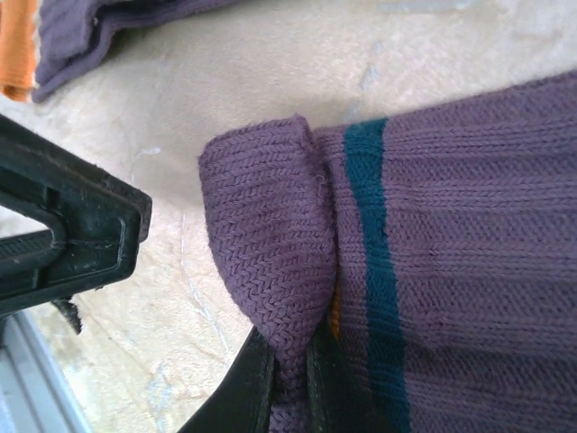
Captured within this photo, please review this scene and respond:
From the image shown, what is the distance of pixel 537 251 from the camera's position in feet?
0.218

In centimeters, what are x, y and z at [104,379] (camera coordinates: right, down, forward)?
(-9.0, 8.1, 17.3)

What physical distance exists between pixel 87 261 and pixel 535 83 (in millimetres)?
98

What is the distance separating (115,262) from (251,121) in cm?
7.0

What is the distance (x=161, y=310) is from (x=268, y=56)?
108 millimetres

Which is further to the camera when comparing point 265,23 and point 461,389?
point 265,23

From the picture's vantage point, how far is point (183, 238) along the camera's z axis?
0.465 ft

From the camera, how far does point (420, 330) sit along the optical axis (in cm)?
7.6

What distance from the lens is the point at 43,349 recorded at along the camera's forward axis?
22.2 cm

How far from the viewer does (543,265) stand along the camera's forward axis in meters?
0.066

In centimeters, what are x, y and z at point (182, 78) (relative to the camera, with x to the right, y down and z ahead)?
(-4.4, -5.7, 14.9)

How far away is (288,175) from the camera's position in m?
0.084

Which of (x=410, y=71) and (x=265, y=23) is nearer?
(x=410, y=71)

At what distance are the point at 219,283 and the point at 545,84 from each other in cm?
10.7

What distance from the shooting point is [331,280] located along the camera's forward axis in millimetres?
84

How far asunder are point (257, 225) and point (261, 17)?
3.23 inches

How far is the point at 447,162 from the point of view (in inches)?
2.98

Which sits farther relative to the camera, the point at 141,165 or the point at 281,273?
the point at 141,165

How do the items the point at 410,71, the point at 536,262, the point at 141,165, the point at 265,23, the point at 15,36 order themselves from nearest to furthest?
the point at 536,262 → the point at 410,71 → the point at 265,23 → the point at 141,165 → the point at 15,36

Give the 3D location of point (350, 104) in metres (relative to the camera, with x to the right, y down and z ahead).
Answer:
(0.018, -0.031, 0.100)

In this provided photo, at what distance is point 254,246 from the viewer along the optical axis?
81mm

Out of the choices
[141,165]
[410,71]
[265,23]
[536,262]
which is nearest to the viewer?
[536,262]
